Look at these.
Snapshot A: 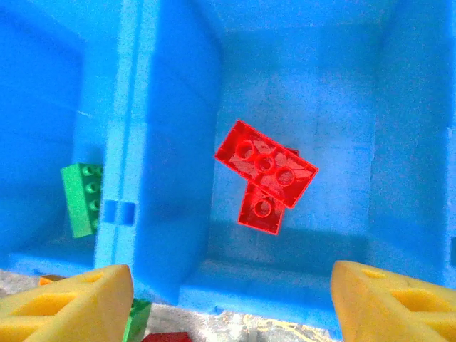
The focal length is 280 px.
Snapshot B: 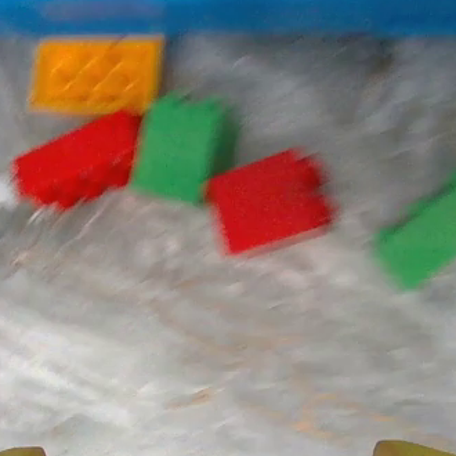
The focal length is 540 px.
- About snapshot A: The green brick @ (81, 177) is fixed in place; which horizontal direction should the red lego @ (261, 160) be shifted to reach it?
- left
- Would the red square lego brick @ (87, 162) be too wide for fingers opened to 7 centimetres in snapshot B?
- no
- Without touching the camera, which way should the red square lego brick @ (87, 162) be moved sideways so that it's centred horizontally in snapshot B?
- right
